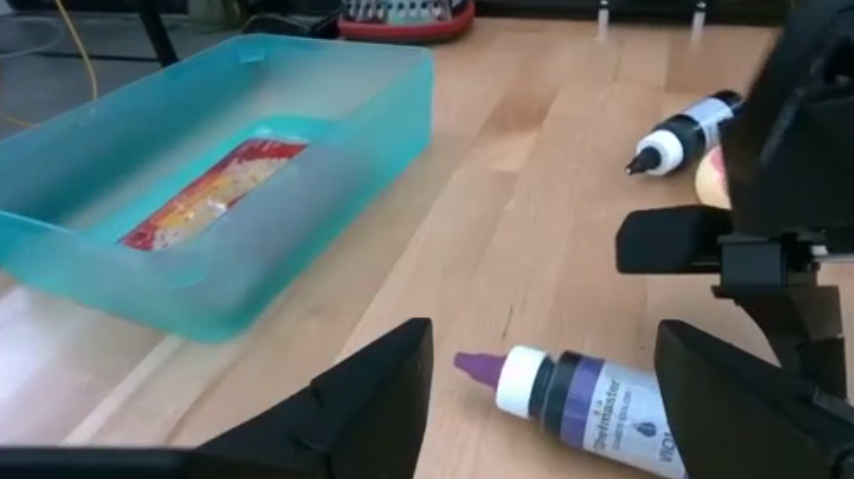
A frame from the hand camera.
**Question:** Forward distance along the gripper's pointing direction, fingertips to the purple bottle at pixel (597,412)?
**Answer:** 7.4 cm.

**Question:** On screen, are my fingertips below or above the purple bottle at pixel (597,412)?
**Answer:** Above.

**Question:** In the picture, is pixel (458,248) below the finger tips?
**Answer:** No.

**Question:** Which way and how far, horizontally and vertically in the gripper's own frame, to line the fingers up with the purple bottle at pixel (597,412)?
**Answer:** Right by 2.9 cm / down by 7.2 cm.

